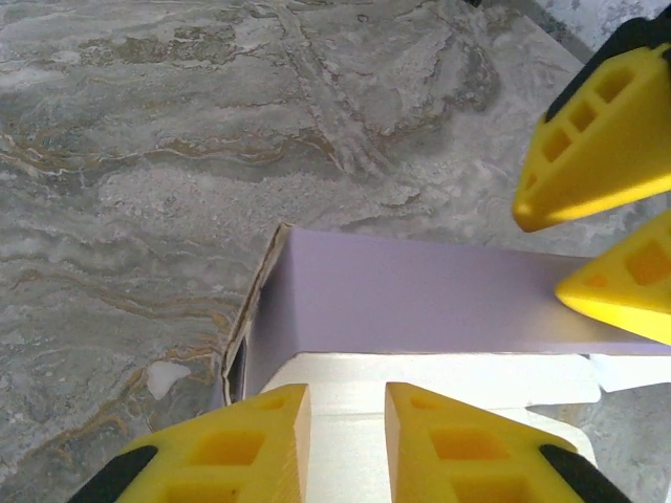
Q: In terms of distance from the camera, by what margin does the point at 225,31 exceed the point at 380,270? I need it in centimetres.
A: ~22.6 centimetres.
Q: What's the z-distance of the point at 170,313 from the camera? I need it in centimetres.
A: ~23.4 centimetres.
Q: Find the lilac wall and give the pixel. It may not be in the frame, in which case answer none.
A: 419,299
